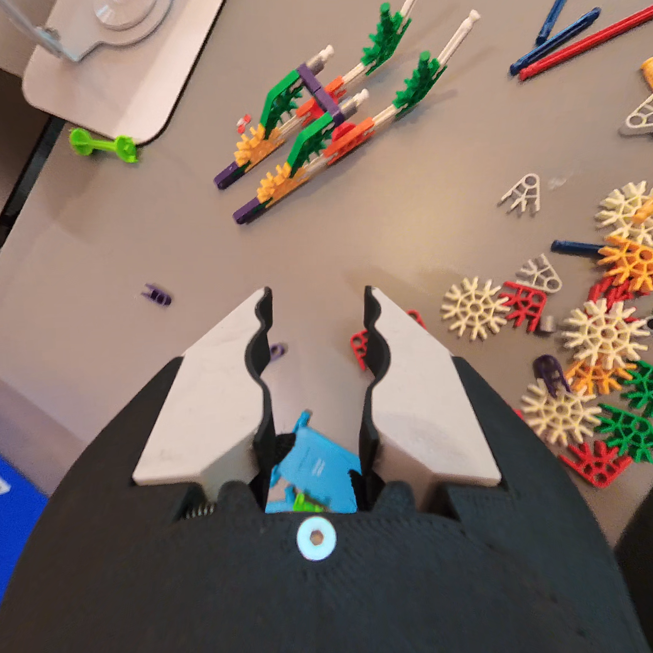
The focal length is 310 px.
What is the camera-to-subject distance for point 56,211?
0.265 m

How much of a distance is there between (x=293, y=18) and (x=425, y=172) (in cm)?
16.3

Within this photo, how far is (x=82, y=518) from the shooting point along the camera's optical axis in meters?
0.054

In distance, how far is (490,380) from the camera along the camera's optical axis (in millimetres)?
192

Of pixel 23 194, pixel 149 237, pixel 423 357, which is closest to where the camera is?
pixel 423 357

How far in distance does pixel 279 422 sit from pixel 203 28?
0.314 metres

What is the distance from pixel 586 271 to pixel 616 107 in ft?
0.331

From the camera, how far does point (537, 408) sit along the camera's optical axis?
18.1cm

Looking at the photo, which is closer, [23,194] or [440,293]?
[440,293]

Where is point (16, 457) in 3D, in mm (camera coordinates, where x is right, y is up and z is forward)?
(-260, -110, 255)

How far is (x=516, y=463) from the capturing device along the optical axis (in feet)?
0.214

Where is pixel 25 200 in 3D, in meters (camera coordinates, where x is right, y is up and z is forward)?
(-0.281, 0.118, 0.282)

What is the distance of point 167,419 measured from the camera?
73 millimetres

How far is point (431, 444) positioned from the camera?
6.9cm

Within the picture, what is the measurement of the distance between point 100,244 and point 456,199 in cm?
27.9

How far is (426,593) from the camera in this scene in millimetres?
44

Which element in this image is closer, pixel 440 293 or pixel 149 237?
pixel 440 293

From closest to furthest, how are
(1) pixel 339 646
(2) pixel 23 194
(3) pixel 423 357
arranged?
(1) pixel 339 646 → (3) pixel 423 357 → (2) pixel 23 194

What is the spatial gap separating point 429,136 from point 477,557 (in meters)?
0.234

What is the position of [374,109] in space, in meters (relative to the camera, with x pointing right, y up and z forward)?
(0.033, 0.153, 0.218)

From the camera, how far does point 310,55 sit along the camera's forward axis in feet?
0.753

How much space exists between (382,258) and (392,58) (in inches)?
5.63

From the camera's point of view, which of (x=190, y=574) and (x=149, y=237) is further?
(x=149, y=237)
